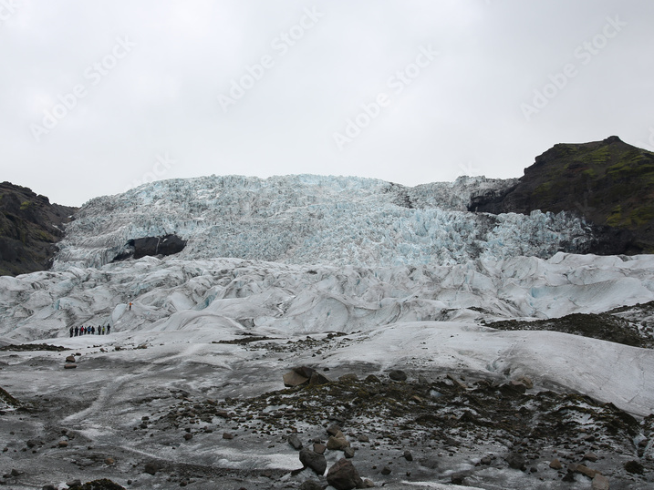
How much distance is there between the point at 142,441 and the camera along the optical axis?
10517 millimetres

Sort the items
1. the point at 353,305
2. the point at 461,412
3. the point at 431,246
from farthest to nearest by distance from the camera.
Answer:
the point at 431,246, the point at 353,305, the point at 461,412

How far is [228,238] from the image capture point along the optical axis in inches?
2708

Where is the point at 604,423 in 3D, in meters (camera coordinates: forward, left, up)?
(10.66, -5.47, -3.54)

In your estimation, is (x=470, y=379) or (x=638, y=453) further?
(x=470, y=379)

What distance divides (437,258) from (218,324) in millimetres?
37086

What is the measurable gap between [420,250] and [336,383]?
163 feet

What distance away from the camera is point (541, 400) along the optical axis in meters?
12.4

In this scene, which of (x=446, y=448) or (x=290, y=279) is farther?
(x=290, y=279)

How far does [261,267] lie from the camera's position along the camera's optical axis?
50.6 m

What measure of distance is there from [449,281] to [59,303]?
97.1 feet

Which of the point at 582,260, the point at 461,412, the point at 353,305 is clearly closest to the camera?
the point at 461,412

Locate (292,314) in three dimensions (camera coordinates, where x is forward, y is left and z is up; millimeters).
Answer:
(33446, 2170, -4360)

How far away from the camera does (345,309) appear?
32063mm

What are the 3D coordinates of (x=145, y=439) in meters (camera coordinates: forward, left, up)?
(10.63, 3.60, -3.86)

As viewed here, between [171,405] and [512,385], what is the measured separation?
8479 mm

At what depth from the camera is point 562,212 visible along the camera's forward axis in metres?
70.2

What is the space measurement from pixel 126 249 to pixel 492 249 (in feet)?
153

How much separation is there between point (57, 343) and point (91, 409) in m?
14.6

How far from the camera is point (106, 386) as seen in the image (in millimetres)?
15606

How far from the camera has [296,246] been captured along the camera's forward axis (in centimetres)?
6516

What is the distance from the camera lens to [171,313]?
125ft

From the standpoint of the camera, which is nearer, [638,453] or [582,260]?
[638,453]
